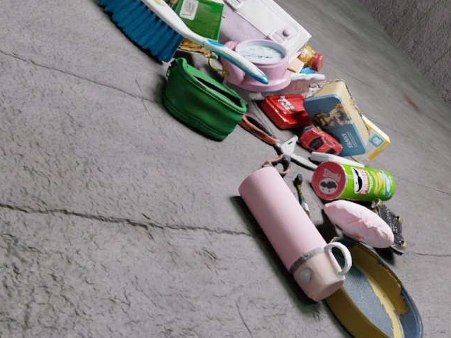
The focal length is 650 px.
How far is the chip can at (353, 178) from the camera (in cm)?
126.1
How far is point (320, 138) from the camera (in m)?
1.291
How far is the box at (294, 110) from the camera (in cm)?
134.8
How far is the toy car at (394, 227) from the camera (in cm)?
124.3
